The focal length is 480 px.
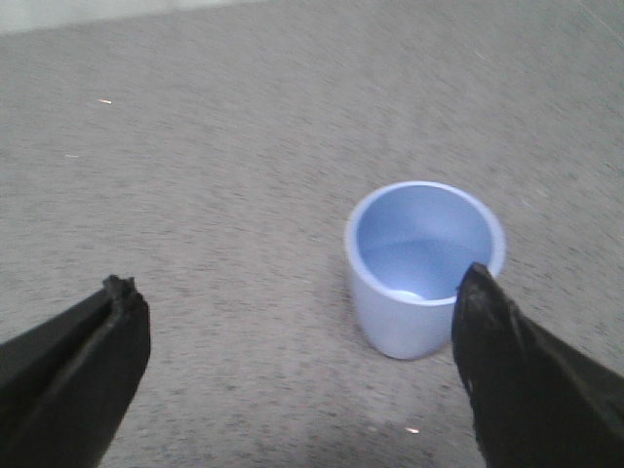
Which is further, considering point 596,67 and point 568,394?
point 596,67

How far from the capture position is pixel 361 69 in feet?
1.705

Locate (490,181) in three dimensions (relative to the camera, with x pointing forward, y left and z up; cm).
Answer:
(40.8, -15.1, 2.6)

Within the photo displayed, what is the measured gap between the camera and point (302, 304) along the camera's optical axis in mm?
344

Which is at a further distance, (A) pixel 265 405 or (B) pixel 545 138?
(B) pixel 545 138

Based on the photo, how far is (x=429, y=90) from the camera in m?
0.492

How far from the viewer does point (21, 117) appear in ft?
1.630

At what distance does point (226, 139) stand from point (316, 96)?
10.7 cm

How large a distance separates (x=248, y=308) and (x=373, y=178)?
0.158 m

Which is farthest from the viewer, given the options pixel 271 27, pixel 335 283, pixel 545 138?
pixel 271 27

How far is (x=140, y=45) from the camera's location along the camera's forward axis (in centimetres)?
57.2

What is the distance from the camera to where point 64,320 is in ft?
0.265

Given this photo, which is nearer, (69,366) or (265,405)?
(69,366)

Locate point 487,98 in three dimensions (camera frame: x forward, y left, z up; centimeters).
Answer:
(47.7, -17.3, 11.2)

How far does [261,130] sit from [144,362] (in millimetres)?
385

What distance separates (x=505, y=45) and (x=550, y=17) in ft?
0.285

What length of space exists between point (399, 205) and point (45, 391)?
0.234 metres

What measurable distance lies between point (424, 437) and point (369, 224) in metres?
0.131

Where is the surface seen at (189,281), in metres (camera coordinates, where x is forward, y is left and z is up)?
(0.361, 0.093, -0.052)

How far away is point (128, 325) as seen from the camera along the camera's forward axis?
9.1cm

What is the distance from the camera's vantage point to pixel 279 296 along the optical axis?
349 mm

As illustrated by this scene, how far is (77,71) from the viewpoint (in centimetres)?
54.5

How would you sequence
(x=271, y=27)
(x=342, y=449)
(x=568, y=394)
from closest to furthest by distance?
1. (x=568, y=394)
2. (x=342, y=449)
3. (x=271, y=27)
